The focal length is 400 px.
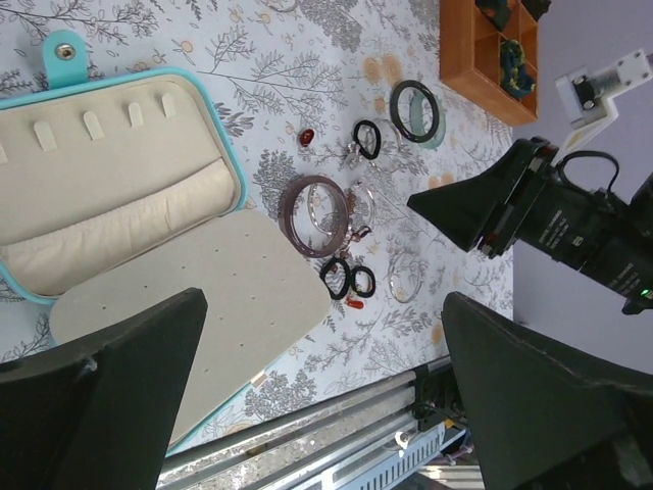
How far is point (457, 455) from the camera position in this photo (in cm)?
57.6

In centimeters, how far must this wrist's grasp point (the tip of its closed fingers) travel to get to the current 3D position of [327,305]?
13.3

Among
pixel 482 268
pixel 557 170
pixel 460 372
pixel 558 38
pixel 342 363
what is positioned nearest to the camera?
pixel 460 372

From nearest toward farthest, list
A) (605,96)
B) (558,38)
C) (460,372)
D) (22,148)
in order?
(460,372)
(22,148)
(605,96)
(558,38)

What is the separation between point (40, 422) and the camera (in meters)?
0.07

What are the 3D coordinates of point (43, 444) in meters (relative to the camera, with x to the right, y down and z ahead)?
(-0.049, 0.033, 0.067)

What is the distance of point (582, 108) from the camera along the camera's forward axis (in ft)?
0.90

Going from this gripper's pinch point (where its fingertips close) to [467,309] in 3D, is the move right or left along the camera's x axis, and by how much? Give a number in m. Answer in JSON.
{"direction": "right", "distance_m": 0.048}

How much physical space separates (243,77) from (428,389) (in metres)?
0.42

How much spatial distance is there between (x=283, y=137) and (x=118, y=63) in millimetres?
141

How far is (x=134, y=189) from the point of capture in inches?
9.65

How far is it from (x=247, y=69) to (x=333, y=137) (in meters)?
0.11

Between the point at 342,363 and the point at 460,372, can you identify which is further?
the point at 342,363

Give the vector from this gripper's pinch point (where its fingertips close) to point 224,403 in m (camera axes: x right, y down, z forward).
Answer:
(-0.055, 0.069, 0.077)

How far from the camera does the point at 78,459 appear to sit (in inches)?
3.00

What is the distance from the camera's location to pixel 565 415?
7.3cm

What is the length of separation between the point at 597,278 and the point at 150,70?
0.34 metres

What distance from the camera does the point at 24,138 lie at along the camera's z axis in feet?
0.68

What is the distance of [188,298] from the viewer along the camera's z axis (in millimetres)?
134

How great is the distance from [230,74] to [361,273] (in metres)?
0.23

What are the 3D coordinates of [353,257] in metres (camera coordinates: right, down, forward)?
(0.027, 0.008, 0.426)

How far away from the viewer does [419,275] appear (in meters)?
0.52

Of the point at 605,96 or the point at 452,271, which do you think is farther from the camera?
the point at 452,271

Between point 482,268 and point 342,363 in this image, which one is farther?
point 482,268

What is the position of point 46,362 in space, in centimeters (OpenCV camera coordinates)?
(-5.6, 2.2, 7.8)

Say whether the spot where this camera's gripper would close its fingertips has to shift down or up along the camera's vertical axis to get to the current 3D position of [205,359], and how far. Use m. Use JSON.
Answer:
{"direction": "down", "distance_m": 0.045}

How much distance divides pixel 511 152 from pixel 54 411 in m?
0.32
